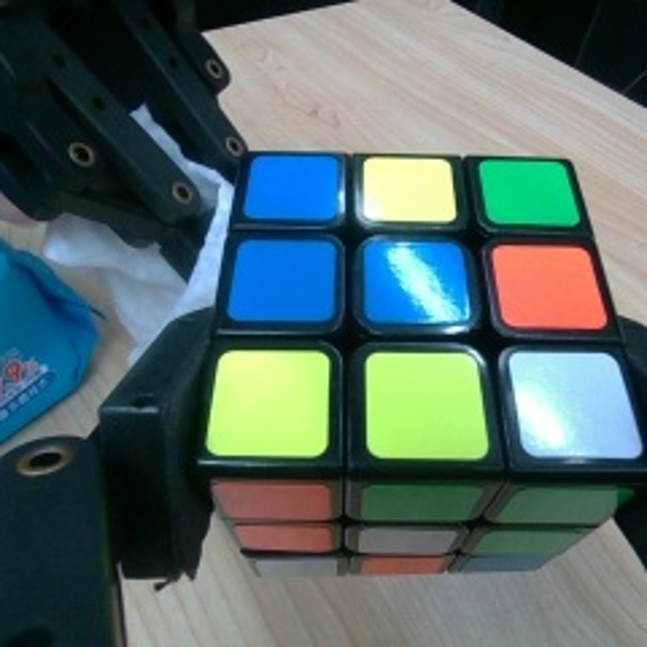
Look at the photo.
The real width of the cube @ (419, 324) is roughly 49 mm.
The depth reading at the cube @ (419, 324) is 72 mm.
